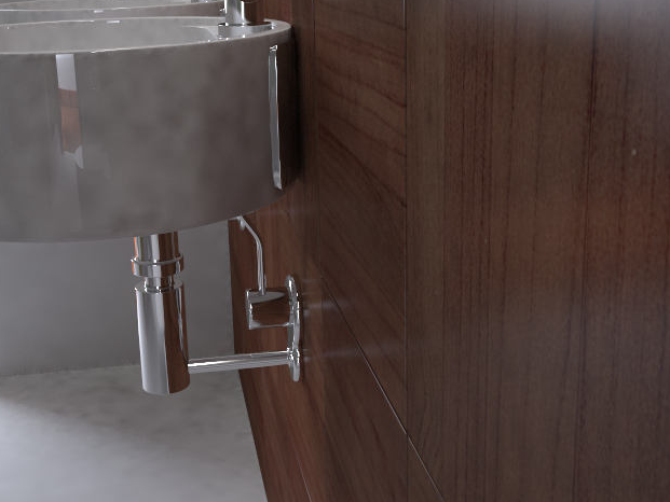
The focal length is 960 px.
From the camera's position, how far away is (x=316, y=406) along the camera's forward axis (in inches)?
40.4

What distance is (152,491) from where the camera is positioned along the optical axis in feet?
5.73

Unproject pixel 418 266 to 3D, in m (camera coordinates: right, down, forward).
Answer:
(0.05, 0.01, 0.57)

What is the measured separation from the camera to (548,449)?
40 cm

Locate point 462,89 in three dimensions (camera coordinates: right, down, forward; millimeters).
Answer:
(62, -78, 462)

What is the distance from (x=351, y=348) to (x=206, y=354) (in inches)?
60.3

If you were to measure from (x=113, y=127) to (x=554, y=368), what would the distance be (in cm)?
53

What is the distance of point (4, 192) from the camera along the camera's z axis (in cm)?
82

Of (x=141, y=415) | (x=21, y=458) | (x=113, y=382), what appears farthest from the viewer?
(x=113, y=382)

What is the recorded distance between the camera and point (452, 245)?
50 cm

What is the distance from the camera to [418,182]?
1.83 feet

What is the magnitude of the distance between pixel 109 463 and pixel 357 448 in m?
1.15

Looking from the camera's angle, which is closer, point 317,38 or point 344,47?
point 344,47

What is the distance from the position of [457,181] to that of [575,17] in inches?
6.1

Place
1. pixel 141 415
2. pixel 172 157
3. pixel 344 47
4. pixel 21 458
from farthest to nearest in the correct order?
1. pixel 141 415
2. pixel 21 458
3. pixel 172 157
4. pixel 344 47

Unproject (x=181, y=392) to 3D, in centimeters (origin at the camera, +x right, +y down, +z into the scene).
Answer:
(-34, 31, 212)

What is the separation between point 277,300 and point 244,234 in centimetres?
68

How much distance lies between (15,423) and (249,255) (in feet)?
2.32

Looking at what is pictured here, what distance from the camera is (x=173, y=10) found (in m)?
1.41

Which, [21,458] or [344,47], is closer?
[344,47]

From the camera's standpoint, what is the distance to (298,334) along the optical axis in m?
1.08

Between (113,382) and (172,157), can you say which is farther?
(113,382)

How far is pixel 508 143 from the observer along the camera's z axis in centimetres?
41
